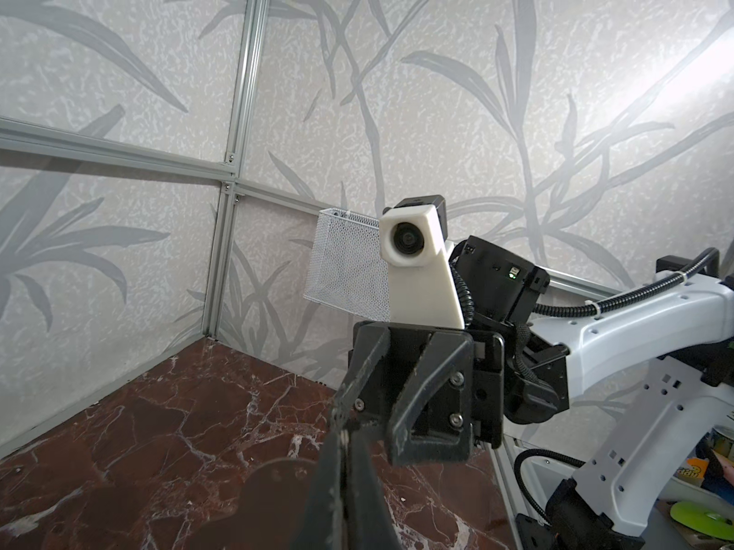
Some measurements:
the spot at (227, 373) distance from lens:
65.3 centimetres.
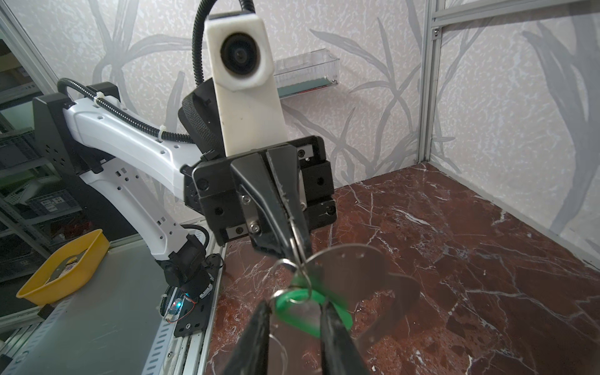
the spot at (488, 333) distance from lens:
32.7 centimetres.
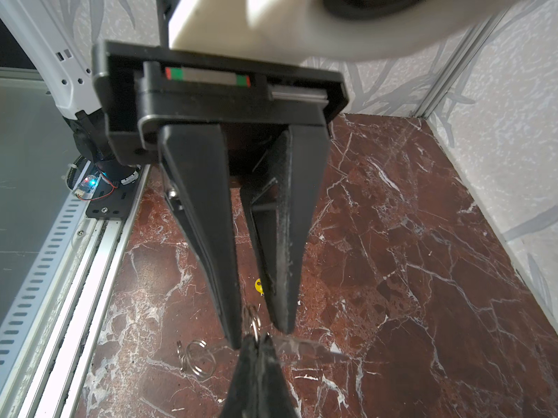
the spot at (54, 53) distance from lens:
26.1 centimetres.
